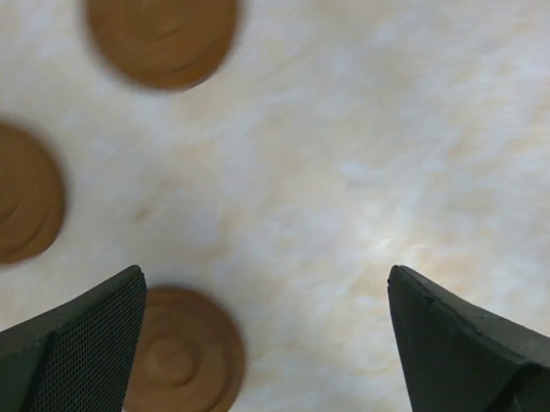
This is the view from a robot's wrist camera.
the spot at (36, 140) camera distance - 31.0 centimeters
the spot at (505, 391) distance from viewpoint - 7.7 centimeters
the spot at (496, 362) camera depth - 8.0 centimeters
